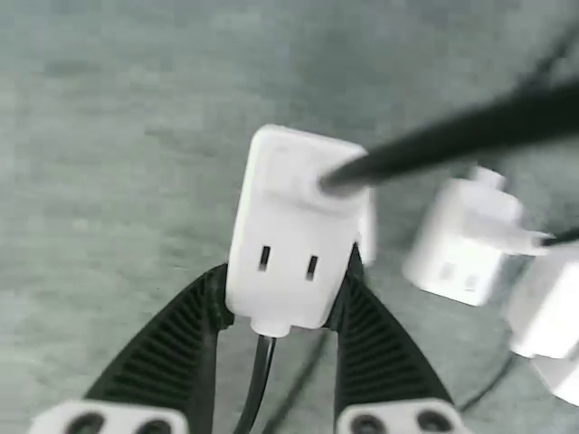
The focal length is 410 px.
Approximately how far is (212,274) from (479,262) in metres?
0.112

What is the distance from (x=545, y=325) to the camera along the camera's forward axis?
0.596ft

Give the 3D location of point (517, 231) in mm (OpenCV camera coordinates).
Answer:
(89, 6, 165)

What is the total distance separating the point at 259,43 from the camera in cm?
16.6

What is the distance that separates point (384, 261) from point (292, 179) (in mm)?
106

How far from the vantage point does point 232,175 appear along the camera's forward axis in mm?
183

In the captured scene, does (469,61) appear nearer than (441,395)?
No

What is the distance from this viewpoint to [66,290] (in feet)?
0.665

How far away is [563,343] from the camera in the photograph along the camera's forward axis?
18.4cm

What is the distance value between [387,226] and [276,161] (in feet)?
0.333

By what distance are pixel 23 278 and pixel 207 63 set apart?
0.457 feet

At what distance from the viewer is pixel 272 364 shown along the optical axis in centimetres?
21.4

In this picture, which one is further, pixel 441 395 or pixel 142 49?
pixel 142 49

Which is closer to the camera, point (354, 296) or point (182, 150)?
point (354, 296)

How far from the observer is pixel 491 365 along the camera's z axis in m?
0.214

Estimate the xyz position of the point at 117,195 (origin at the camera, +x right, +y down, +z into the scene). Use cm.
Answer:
(-8.2, -1.0, 18.7)

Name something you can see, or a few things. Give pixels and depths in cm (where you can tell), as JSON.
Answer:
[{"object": "black cable", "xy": [452, 135]}, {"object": "white outlet socket", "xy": [288, 242], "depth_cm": 10.9}]

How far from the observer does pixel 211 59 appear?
16.9cm
